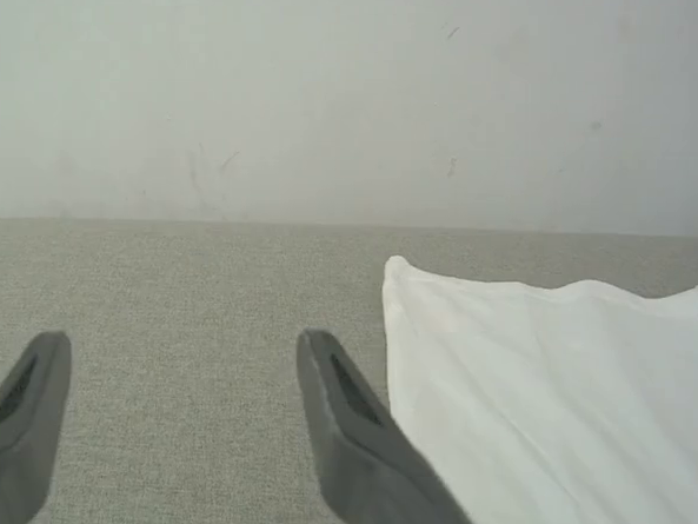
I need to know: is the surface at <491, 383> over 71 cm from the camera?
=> no
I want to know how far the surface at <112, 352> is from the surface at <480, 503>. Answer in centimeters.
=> roughly 20.6 cm
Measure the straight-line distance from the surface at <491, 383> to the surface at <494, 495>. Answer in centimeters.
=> roughly 6.9 cm
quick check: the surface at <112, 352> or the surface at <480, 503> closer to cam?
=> the surface at <480, 503>
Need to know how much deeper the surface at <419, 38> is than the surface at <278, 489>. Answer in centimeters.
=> roughly 29.0 cm
